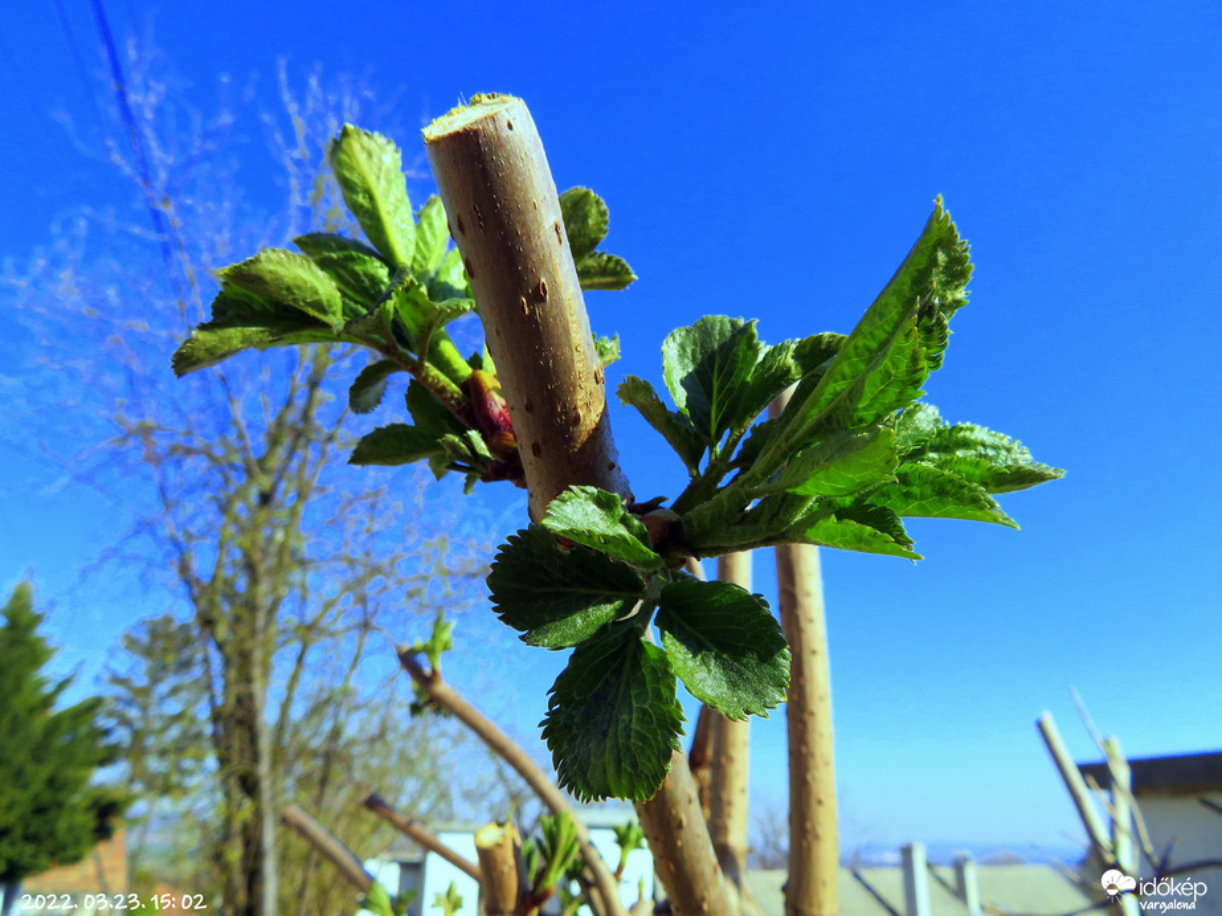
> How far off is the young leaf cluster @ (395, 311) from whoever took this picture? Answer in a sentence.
The young leaf cluster @ (395, 311) sits about 244 millimetres away.
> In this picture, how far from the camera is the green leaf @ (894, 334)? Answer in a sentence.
It's about 175 millimetres away.
